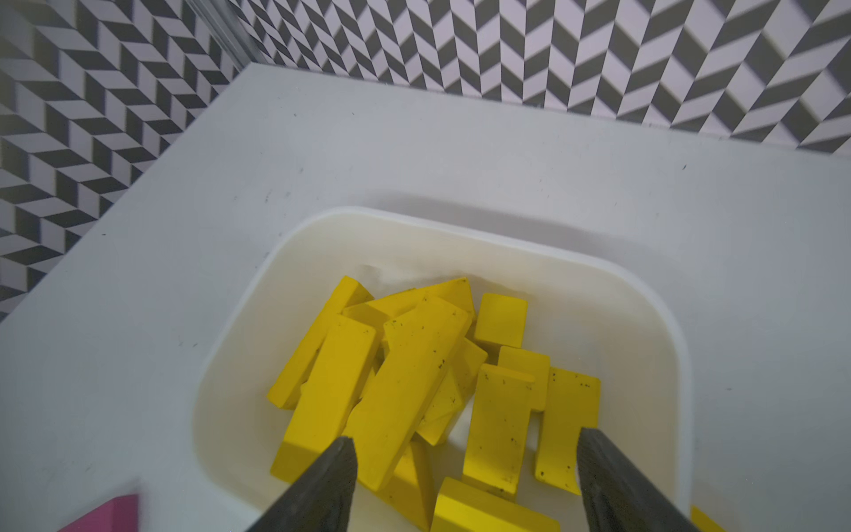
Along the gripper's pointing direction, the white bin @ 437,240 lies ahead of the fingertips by 12 centimeters.
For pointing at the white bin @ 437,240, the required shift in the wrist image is up.
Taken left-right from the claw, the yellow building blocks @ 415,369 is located 2 centimeters to the left.
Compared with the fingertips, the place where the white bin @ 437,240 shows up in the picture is higher.
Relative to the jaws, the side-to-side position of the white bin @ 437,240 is 1 centimeter to the left.
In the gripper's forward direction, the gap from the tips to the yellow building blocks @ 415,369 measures 6 centimeters.
